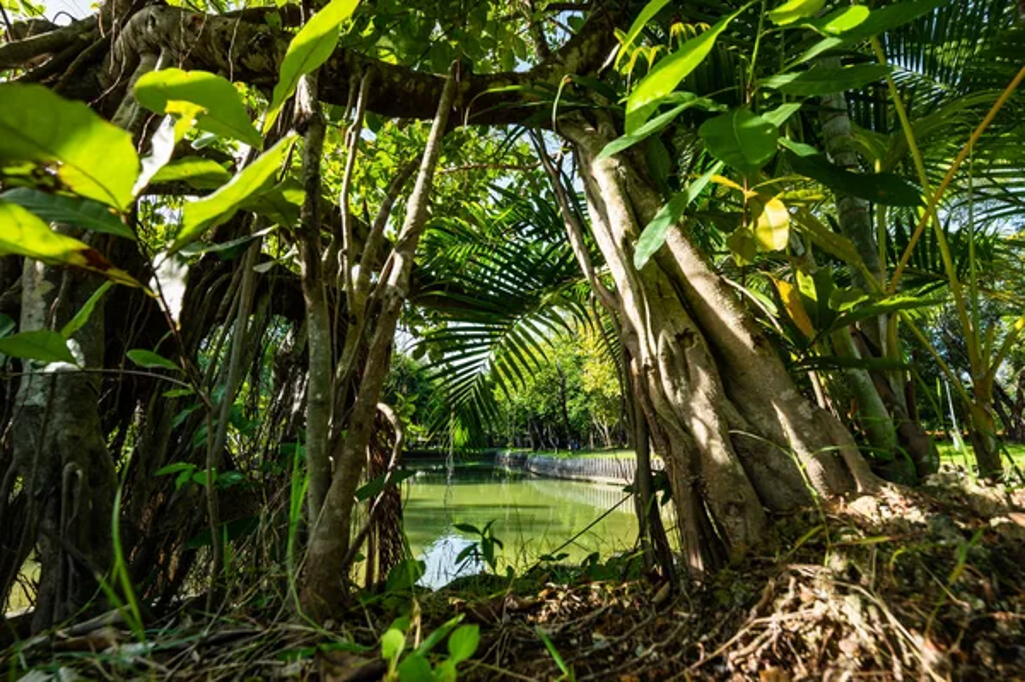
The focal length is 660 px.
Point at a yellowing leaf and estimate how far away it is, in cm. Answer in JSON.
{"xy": [199, 96], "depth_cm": 62.7}
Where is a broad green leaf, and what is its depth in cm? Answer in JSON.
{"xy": [825, 79], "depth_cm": 70.0}
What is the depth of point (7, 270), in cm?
92.5
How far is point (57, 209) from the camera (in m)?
0.616
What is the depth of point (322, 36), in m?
0.636
